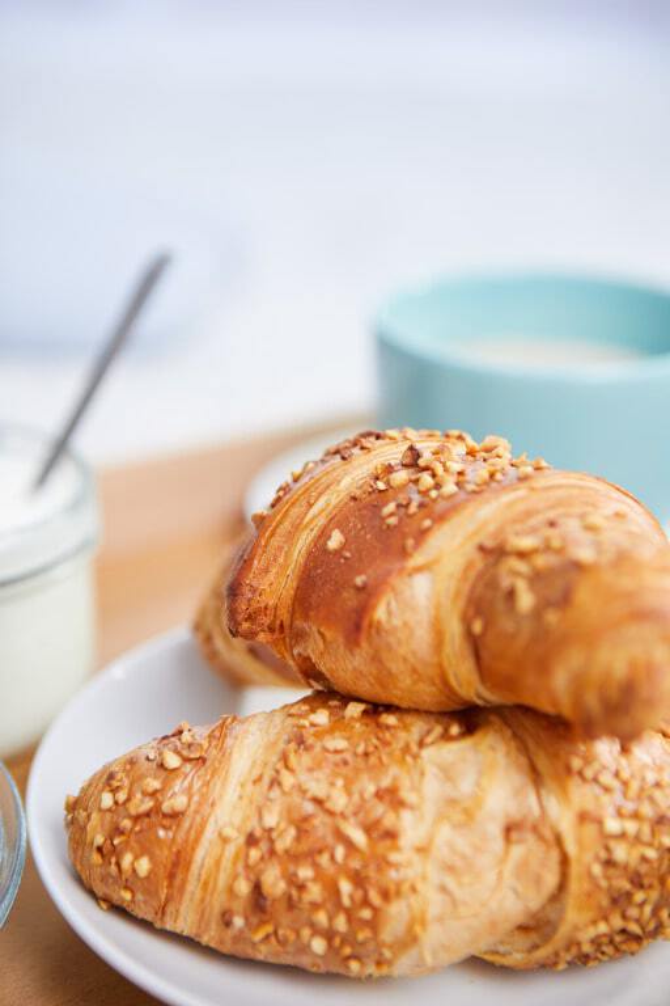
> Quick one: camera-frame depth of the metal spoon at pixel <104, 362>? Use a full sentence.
The camera sees the metal spoon at pixel <104, 362> at a depth of 52.9 centimetres.
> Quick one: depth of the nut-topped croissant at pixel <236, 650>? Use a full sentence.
The camera sees the nut-topped croissant at pixel <236, 650> at a depth of 49.4 centimetres.
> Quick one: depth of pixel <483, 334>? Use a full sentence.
The camera sees pixel <483, 334> at a depth of 65.3 centimetres.
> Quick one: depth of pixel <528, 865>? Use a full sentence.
The camera sees pixel <528, 865> at a depth of 40.3 centimetres.
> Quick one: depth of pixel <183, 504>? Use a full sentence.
The camera sees pixel <183, 504> at a depth of 66.7 centimetres.
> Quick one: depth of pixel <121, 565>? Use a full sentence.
The camera sees pixel <121, 565> at a depth of 63.9 centimetres.
